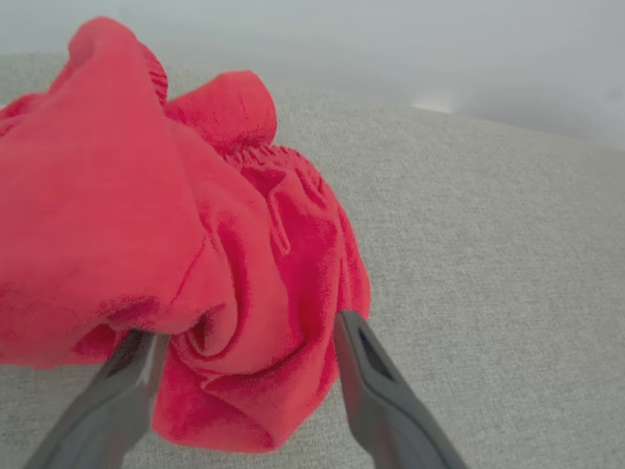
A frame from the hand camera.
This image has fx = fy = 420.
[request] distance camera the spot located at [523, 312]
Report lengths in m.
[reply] 0.202
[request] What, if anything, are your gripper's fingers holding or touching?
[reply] Possibly the red fabric item
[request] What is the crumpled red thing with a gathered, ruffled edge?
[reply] It looks like a piece of cloth, possibly a garment.
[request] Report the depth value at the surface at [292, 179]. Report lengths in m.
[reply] 0.136
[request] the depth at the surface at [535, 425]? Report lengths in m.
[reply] 0.175
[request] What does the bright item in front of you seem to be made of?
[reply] It seems to be made of soft fabric.
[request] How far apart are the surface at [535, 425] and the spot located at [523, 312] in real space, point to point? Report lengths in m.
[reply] 0.051
